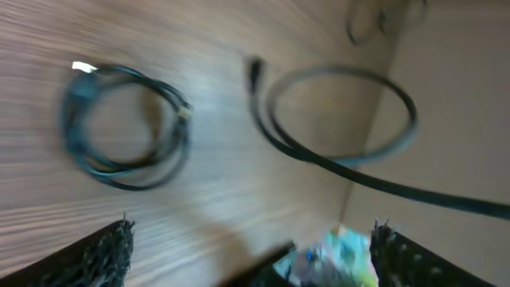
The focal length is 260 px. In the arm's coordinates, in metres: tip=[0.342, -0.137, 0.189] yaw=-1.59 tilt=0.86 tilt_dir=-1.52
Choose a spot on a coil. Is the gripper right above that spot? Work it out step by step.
Coil: pixel (123, 126)
Where the gripper would land: (74, 121)
Error right in the image ≈ 0.040 m
Error up in the image ≈ -0.015 m
Image right, in the arm's axes = (cos(yaw), sin(yaw)) = (cos(-1.59), sin(-1.59)) = (-0.019, -1.000)
Image up, in the arm's axes = (-sin(yaw), cos(yaw)) = (1.000, -0.019)
Move = error right × image right + error up × image up = 0.040 × (-0.019, -1.000) + (-0.015) × (1.000, -0.019) = (-0.016, -0.040) m
Goal = tip + move = (0.342, -0.137) + (-0.016, -0.040) = (0.326, -0.177) m
Distance to move = √((-0.016)² + (-0.040)²) = 0.043 m
Lined up (within 0.02 m)? 0.043 ≥ 0.02, so no
